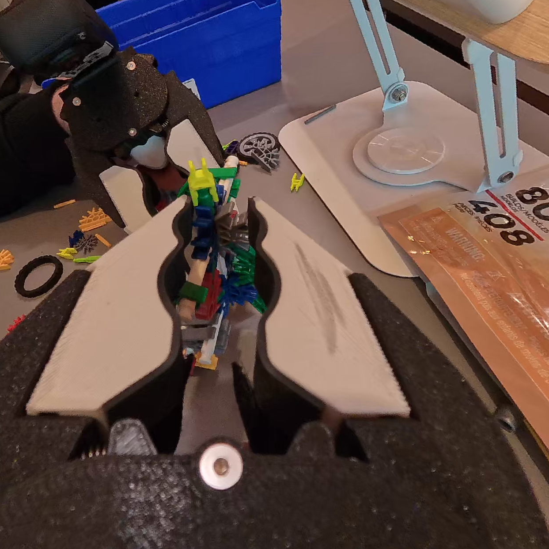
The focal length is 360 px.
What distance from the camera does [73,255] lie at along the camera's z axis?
31.9 cm

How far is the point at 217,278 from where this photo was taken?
0.171m

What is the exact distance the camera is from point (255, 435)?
219 mm

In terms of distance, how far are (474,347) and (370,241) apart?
97 millimetres

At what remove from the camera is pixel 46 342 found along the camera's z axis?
0.231ft

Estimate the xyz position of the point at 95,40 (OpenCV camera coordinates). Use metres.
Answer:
(-0.093, -0.121, 0.160)

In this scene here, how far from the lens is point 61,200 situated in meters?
0.371

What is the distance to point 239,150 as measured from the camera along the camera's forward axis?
0.365 meters

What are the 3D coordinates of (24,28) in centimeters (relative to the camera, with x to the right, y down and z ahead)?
(-11.1, -10.9, 13.2)

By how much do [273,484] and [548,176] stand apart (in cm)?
32.9

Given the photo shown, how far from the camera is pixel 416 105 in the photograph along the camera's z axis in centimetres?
36.6

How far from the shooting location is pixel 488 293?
23.1 cm

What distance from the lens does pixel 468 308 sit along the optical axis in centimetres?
22.8

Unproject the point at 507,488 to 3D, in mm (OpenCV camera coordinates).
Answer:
(33, 31, 62)

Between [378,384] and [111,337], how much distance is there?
54 millimetres

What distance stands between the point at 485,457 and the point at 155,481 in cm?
5.1

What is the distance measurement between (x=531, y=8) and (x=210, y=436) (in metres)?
0.248
